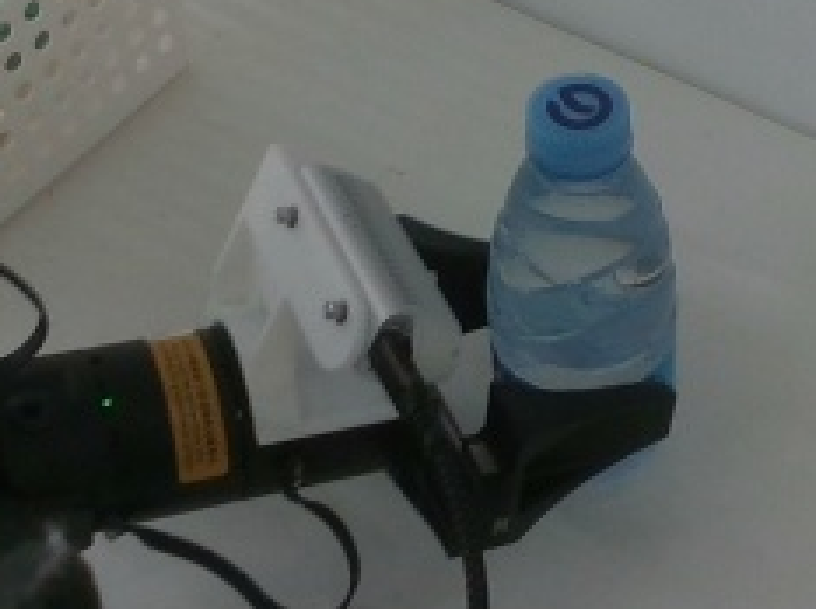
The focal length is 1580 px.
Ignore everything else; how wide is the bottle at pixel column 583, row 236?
2 inches
